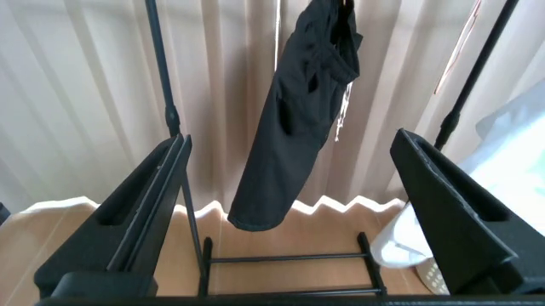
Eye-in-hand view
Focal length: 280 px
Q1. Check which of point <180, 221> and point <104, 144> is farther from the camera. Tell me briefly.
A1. Point <180, 221> is the more distant one.

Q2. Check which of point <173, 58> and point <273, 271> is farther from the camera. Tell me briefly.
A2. Point <273, 271> is the more distant one.

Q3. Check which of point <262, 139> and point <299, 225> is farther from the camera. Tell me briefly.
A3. Point <299, 225> is the more distant one.

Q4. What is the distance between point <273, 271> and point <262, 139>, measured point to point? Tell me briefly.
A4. Around 0.88 metres, point to point.

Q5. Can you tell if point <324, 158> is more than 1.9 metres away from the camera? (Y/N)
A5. N

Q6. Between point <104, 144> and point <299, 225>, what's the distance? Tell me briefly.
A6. I'd say 0.98 metres.

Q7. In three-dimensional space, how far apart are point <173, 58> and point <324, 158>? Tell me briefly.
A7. 0.77 metres

